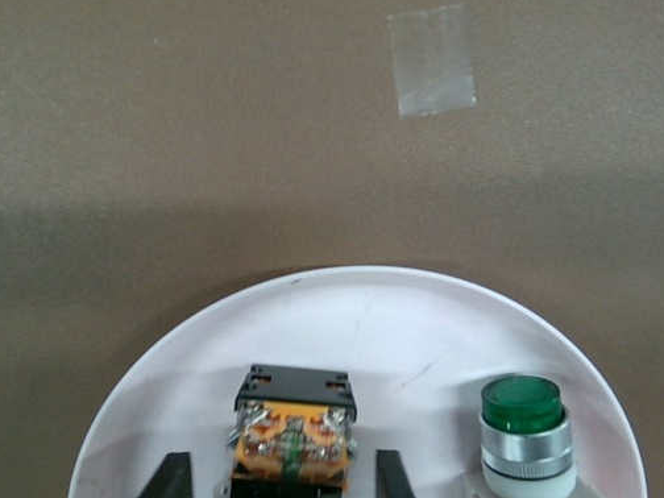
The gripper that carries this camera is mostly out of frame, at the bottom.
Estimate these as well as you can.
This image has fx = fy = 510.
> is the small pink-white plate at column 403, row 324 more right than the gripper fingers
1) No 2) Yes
2) Yes
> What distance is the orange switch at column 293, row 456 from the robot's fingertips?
1.0 in
